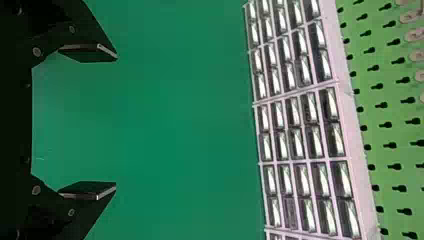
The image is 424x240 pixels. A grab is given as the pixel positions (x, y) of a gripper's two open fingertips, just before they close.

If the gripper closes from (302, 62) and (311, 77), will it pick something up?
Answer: No

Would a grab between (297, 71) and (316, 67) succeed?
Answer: Yes

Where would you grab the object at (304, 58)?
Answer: [[299, 71], [314, 67]]

